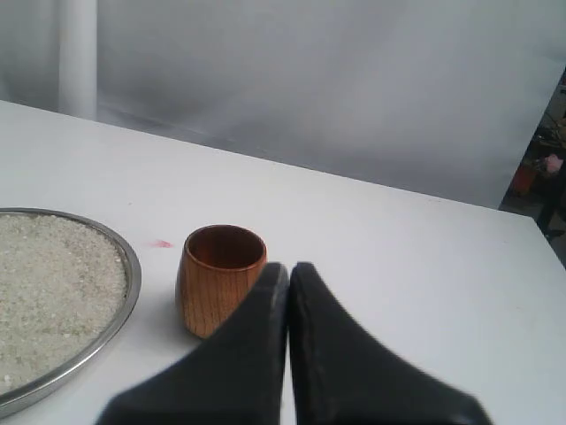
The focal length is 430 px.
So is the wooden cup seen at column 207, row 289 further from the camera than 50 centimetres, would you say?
Nope

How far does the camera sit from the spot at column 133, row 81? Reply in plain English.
Estimated at 86.6 centimetres.

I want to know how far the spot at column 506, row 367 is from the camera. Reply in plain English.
The camera is 39.6 centimetres from the spot at column 506, row 367.

